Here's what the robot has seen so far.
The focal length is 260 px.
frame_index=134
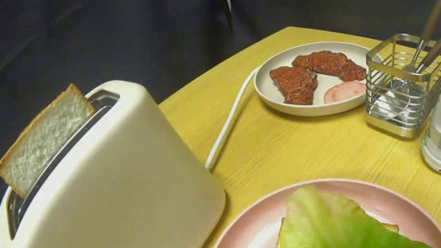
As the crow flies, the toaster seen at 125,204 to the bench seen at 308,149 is 0.20 m.
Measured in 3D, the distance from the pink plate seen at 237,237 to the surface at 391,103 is 0.22 m.
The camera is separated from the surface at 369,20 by 0.47 m.
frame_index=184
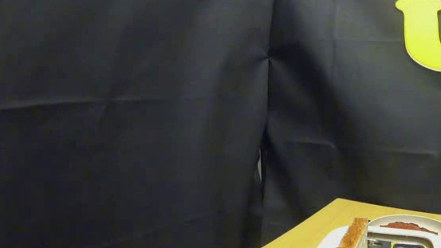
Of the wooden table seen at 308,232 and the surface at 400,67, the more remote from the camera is the surface at 400,67.
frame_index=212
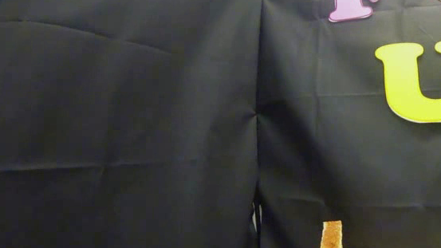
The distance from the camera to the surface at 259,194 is 0.91 m.
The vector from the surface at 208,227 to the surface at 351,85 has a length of 0.68 m.
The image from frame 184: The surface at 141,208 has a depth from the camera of 0.59 m.
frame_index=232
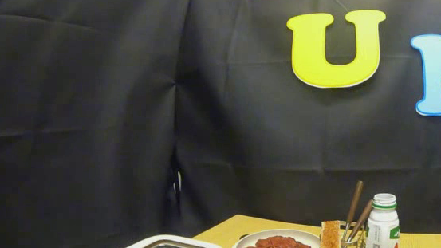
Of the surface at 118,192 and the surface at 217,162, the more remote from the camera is the surface at 217,162.
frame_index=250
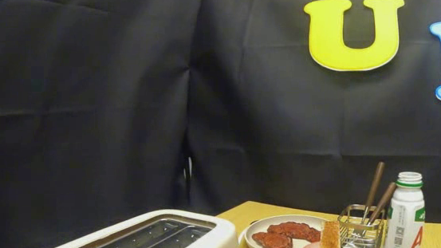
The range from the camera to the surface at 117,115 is 0.76 m.
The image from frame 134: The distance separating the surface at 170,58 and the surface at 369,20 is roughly 0.57 m.
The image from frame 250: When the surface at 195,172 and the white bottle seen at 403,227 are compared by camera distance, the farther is the surface at 195,172.
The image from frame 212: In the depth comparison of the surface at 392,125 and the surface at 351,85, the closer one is the surface at 392,125.
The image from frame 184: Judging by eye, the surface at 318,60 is 0.77 m from the camera.
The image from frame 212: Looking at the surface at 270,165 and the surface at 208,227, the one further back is the surface at 270,165.
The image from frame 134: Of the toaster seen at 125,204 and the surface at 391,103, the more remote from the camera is the surface at 391,103.
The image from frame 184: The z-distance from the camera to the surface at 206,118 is 0.72 m.
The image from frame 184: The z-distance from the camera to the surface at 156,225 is 0.61 m.
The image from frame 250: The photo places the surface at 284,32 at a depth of 0.79 m.
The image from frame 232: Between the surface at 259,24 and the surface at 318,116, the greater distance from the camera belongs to the surface at 259,24.
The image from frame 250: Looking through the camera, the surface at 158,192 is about 0.86 m away.
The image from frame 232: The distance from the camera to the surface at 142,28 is 0.87 m.
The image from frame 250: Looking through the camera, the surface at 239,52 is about 0.87 m away.
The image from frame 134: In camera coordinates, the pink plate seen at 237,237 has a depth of 0.20 m.
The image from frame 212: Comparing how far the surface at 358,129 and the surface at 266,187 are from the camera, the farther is the surface at 266,187.
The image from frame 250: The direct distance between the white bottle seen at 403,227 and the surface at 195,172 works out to 0.79 m.
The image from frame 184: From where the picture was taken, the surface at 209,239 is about 0.70 m away.
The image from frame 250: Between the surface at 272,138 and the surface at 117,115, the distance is 0.50 m.
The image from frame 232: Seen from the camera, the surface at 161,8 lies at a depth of 0.93 m.
